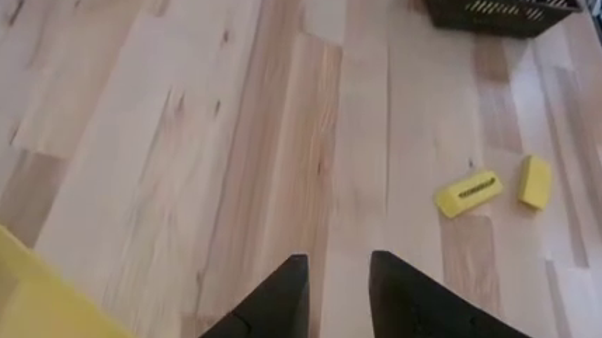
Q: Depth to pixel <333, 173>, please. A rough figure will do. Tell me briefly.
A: Roughly 35cm from the viewpoint.
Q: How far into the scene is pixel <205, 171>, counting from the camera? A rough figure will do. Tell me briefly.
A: Roughly 32cm.
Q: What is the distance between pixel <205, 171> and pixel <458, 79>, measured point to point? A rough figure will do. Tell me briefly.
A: Estimated: 27cm.
